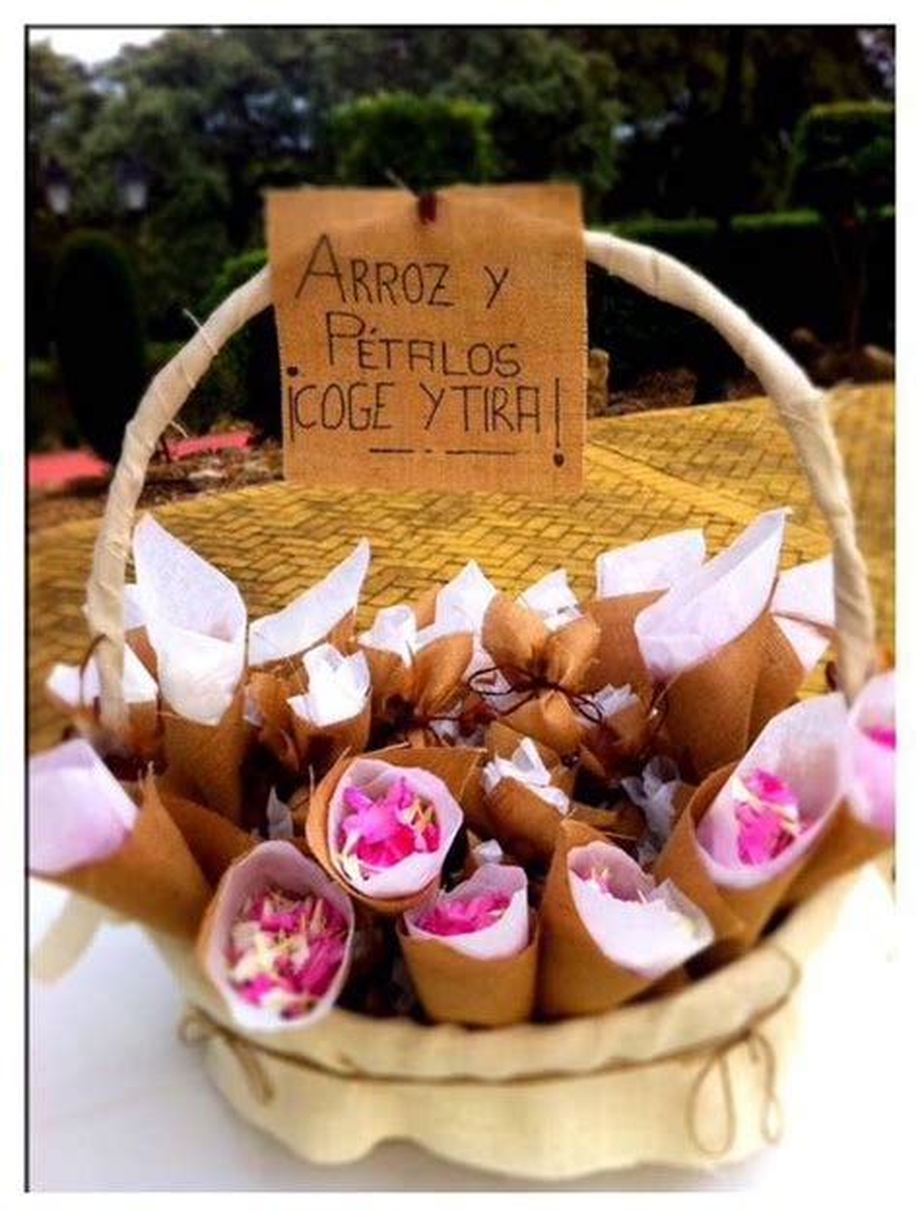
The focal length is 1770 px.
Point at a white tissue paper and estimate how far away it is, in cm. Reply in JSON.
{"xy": [189, 624], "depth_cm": 96.3}
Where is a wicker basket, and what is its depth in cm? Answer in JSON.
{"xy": [569, 1064], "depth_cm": 80.1}
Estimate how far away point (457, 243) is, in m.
0.86
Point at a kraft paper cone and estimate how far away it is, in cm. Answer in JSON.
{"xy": [575, 946], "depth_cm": 82.2}
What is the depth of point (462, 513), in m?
1.13
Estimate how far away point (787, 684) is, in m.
0.99
